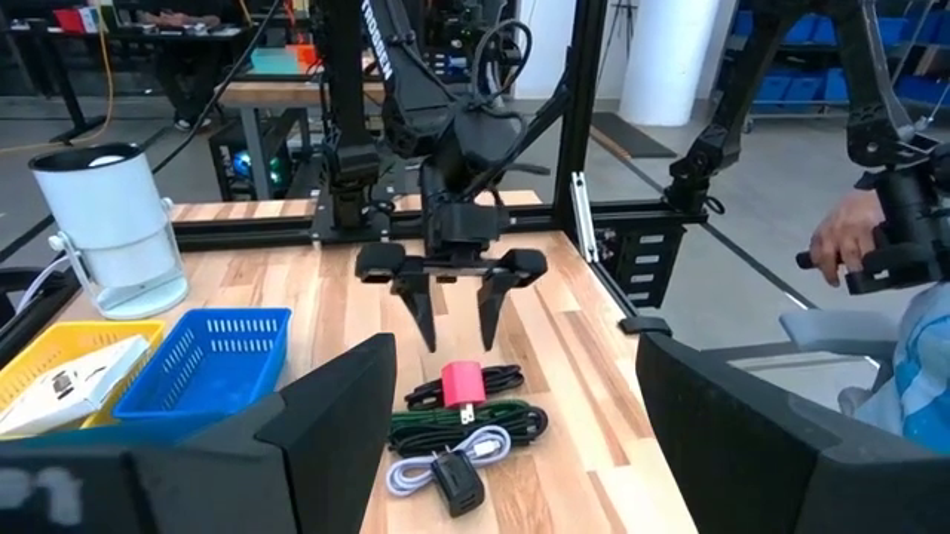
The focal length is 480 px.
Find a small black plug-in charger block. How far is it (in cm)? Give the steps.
Position in the image: (460, 484)
Edge pixels: (439, 490), (477, 474)
Apparent size = √((477 - 439)² + (490 - 474)²) = 41 px
True size ≈ 3.3 cm
Distance = focal length · true size / apparent size = 480 · 3.3 / 41 = 38.6 cm
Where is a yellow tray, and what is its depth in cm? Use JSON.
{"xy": [70, 340], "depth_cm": 49.4}
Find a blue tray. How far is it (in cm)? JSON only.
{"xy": [213, 370], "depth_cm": 52.0}
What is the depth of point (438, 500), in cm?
40.3
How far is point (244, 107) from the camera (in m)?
1.813
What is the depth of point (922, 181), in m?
0.497
